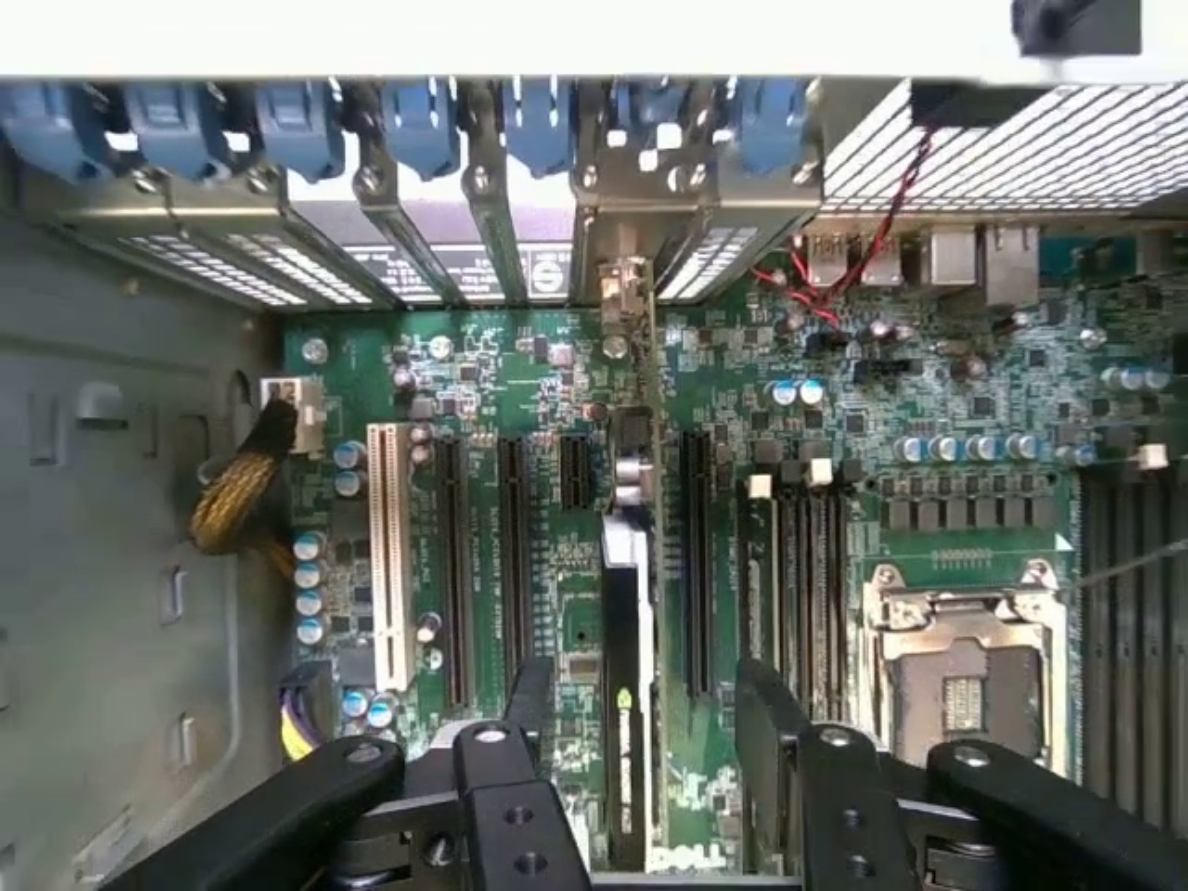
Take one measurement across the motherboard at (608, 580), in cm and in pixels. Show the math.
True size ≈ 27.4 cm
Edge pixels: (295, 618), (1084, 523)
Size in pixels = √((1084 - 295)² + (618 - 523)²) = 795 px
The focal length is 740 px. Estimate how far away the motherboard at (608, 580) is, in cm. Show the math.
Distance = focal length × true size / size in pixels = 740 × 27.4 / 795 = 25.5 cm
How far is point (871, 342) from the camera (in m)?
0.25
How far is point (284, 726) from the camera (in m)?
0.21
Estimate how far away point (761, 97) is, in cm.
12.1
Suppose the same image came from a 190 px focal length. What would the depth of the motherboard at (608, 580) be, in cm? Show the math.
Distance = focal length × true size / size in pixels = 190 × 27.4 / 795 = 6.5 cm
